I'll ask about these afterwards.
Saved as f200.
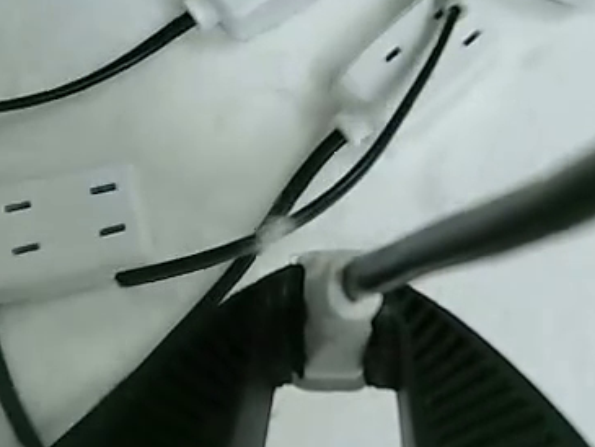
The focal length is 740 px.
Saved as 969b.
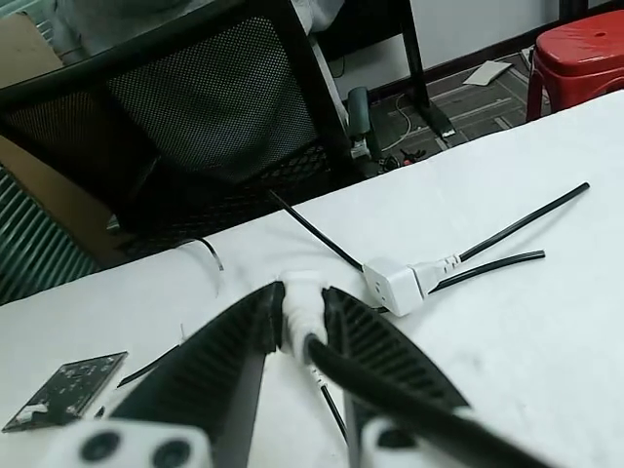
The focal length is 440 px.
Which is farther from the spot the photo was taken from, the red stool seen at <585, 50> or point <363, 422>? The red stool seen at <585, 50>.
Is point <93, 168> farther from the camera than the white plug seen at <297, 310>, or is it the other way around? Point <93, 168>.
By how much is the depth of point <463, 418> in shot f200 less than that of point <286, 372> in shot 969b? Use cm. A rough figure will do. 21 centimetres.
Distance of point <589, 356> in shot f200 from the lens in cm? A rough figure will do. 22 centimetres.
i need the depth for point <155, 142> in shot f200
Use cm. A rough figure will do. 23 centimetres.
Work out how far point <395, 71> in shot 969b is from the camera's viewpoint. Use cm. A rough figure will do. 183 centimetres.
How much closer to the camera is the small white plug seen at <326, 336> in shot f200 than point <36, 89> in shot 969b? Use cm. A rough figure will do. 34 centimetres.
